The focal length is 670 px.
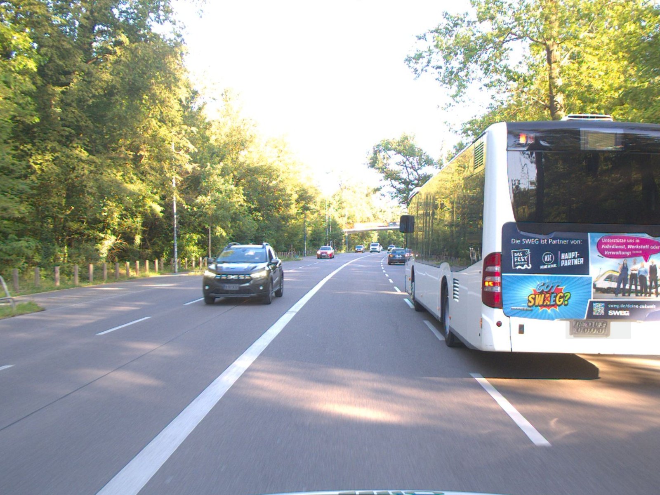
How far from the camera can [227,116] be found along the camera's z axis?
66.8 m

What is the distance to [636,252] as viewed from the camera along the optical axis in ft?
21.4

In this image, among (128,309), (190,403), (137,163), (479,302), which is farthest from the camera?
(137,163)

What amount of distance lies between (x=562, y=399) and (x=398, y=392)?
1729 mm

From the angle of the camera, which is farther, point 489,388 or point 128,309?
point 128,309

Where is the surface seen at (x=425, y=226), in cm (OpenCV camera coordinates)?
(207, -43, 1438)

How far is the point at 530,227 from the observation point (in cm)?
652

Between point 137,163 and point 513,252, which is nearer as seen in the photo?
point 513,252

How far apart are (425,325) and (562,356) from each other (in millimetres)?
7249

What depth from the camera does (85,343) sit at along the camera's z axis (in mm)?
11324

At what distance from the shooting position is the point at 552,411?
645 cm

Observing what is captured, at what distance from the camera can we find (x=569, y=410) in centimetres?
649

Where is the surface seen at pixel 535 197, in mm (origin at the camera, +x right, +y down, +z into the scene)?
(2027, -473, 6505)

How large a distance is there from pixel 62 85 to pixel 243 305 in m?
16.2

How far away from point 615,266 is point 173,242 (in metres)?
43.9

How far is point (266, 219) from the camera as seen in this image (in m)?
69.8

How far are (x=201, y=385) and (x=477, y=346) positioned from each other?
10.9 feet

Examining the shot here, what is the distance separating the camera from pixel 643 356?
6.47 metres

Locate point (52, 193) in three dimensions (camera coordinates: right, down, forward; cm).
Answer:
(-1262, -236, 3086)

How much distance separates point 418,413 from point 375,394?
0.88m

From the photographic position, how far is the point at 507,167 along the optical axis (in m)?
6.65

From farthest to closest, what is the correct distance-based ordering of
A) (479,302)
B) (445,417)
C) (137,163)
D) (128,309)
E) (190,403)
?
1. (137,163)
2. (128,309)
3. (479,302)
4. (190,403)
5. (445,417)

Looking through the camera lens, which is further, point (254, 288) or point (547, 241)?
point (254, 288)
